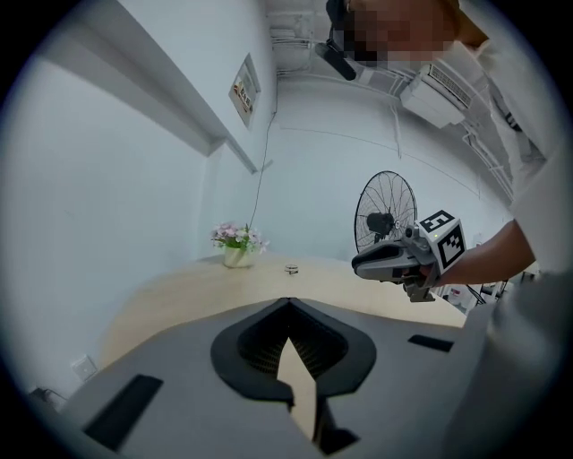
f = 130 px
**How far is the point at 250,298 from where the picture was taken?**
31.1 centimetres from the camera.

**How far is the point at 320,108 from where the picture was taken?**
143.1 centimetres from the camera.

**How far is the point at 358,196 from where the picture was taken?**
147.1 centimetres from the camera.

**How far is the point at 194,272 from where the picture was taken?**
39.8 centimetres from the camera.

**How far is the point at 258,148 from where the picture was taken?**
131.1 centimetres from the camera.

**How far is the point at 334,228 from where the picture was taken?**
150.0 centimetres from the camera.

